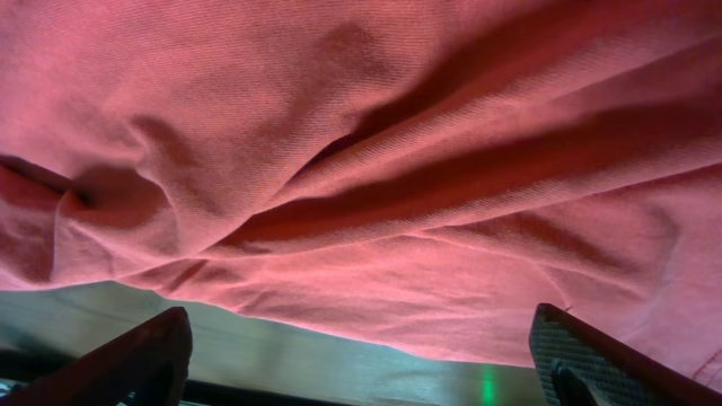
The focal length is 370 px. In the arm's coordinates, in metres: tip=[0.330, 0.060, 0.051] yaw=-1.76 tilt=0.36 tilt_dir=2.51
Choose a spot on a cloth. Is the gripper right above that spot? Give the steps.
Cloth: at (372, 170)
Spot straight below the gripper: (383, 186)
Gap right in the picture ≈ -0.004 m
Gap up in the picture ≈ 0.006 m
Picture right, in the arm's axes = (cos(yaw), sin(yaw)) = (cos(-1.76), sin(-1.76)) = (-0.188, -0.982)
Picture up, in the arm's axes = (-sin(yaw), cos(yaw)) = (0.982, -0.188)
Move = gap right * picture right + gap up * picture up = -0.004 * (-0.188, -0.982) + 0.006 * (0.982, -0.188) = (0.007, 0.003) m
Target = tip + move = (0.330, 0.060) + (0.007, 0.003) = (0.337, 0.063) m
Distance to move = sqrt(0.007^2 + 0.003^2) = 0.008 m
Lined up (within 0.02 m)? 0.008 < 0.02, so yes
